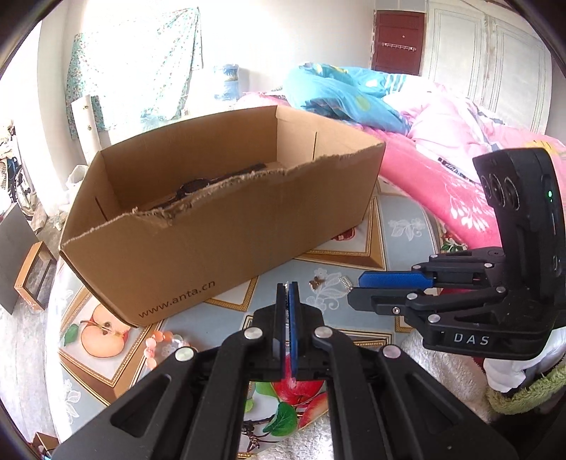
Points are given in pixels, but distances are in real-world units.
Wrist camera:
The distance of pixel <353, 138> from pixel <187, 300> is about 23.4 cm.
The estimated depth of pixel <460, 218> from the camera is 25.9 cm.
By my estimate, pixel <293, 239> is 19.5 cm from the camera.
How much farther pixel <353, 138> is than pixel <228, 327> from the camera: 5.3 cm.
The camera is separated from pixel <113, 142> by 136.3 cm.
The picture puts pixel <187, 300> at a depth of 16.4 cm.
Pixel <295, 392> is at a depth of 12.8 cm.
